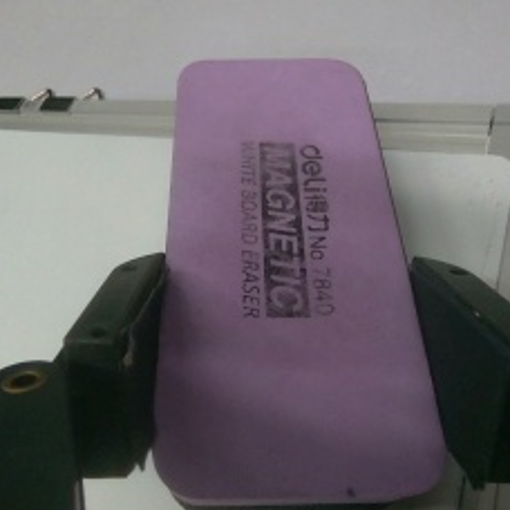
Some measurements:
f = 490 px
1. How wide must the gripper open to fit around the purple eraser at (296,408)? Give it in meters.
0.046 meters wide.
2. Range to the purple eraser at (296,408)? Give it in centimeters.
Roughly 8.2 centimeters.
